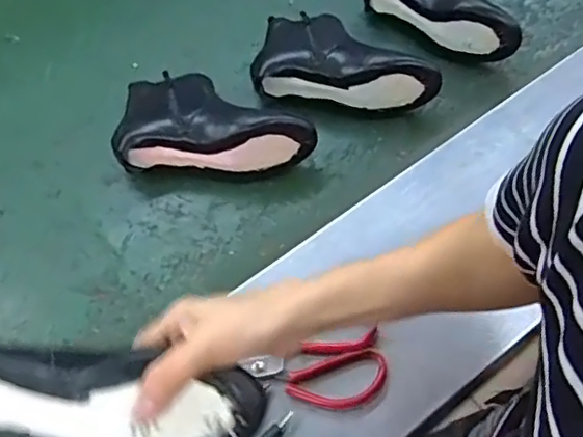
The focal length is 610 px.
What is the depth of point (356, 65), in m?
0.765
